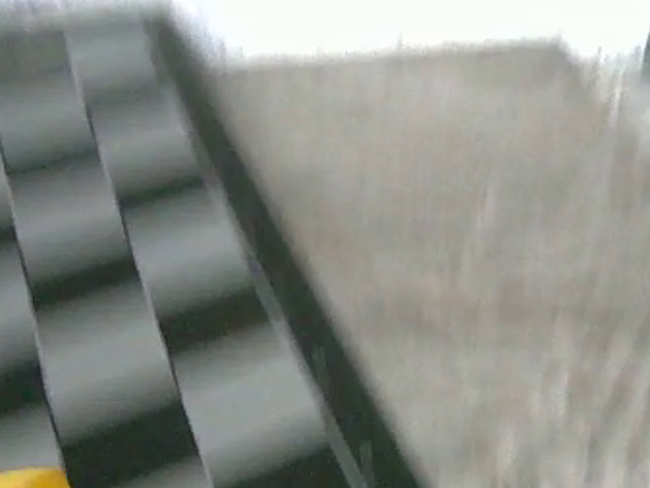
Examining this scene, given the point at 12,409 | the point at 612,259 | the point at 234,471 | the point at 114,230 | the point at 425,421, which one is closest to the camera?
the point at 234,471

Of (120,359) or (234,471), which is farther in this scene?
(120,359)

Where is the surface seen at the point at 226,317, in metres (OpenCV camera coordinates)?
(-0.035, 0.027, 0.290)

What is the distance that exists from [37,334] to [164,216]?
0.07 m

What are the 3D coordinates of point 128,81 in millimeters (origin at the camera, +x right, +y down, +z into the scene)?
(-100, -84, 404)

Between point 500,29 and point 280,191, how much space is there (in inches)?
8.58

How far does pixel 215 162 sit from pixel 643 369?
0.21 metres

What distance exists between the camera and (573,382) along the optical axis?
30.3 centimetres

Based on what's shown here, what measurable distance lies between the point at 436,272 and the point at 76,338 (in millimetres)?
156

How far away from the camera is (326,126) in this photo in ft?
1.42

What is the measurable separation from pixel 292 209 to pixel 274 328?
11.2 centimetres

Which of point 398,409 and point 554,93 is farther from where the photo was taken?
point 554,93

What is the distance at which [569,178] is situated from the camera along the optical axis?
0.39m

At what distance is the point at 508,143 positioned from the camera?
1.364 feet

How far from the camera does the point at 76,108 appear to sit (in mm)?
390

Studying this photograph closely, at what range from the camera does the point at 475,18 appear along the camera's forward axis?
0.50 m

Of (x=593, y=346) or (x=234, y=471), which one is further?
(x=593, y=346)

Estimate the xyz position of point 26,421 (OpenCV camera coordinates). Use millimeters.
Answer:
(-96, 58, 265)

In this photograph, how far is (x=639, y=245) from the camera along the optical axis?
0.35 meters

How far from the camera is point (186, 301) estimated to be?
296mm

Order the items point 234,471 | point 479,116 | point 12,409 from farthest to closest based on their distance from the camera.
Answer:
point 479,116 → point 12,409 → point 234,471

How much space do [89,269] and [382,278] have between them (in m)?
0.12

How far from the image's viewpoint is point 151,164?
0.35m
